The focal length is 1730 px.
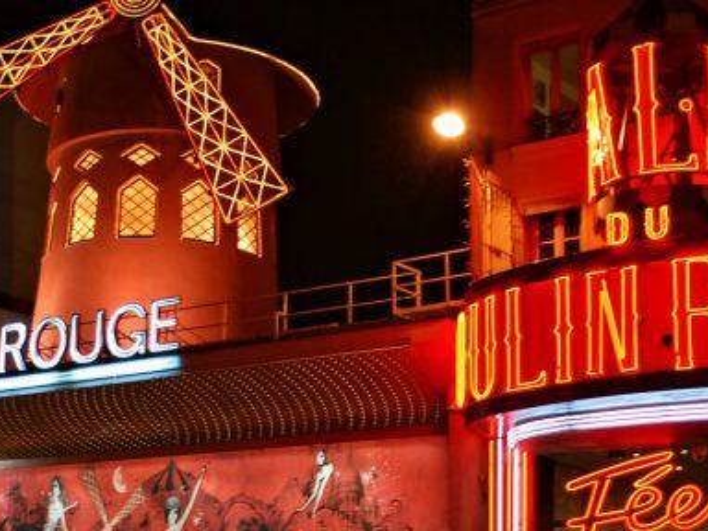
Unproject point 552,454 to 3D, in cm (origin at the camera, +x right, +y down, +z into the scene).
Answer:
(178, 170, 1579)

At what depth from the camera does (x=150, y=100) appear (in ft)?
73.8

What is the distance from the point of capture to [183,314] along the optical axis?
21451 mm

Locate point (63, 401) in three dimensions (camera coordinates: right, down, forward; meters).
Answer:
(-3.20, 1.50, 18.98)

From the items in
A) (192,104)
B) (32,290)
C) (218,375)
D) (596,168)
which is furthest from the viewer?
(32,290)

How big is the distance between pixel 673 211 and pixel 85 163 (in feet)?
32.9

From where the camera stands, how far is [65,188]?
22.7m

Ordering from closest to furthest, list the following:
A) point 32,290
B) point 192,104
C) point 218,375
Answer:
point 218,375 → point 192,104 → point 32,290

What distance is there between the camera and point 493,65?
56.3ft

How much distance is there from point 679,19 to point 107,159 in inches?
375

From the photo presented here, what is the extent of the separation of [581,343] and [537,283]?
0.74 m

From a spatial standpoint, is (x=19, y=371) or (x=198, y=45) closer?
(x=19, y=371)

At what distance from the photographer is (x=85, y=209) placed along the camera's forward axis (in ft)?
73.7

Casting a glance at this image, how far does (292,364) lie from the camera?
17234mm

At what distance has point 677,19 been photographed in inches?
585

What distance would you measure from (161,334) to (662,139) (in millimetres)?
6143

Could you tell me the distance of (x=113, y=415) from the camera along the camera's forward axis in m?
18.8

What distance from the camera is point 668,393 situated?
13.8 meters

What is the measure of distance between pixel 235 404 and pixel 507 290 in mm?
4221

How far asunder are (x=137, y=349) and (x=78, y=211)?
15.3ft

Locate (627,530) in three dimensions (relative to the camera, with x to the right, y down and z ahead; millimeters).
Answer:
(2273, 2205, 14652)

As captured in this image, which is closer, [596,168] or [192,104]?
[596,168]

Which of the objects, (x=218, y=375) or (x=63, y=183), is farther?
(x=63, y=183)
